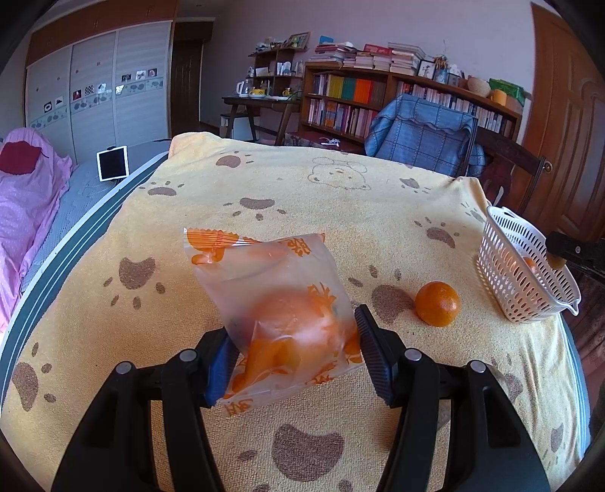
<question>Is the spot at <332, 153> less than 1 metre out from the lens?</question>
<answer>yes</answer>
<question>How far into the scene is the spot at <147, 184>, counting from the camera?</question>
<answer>about 0.284 metres</answer>
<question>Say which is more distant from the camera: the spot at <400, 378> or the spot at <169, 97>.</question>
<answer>the spot at <169, 97></answer>
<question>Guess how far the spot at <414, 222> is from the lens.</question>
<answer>about 0.286 metres</answer>
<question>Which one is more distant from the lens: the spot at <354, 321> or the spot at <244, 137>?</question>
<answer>the spot at <244, 137></answer>
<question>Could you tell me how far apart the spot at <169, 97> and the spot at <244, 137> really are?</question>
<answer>about 1.350 metres</answer>
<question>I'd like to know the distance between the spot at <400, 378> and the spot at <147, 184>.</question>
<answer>about 0.369 metres</answer>
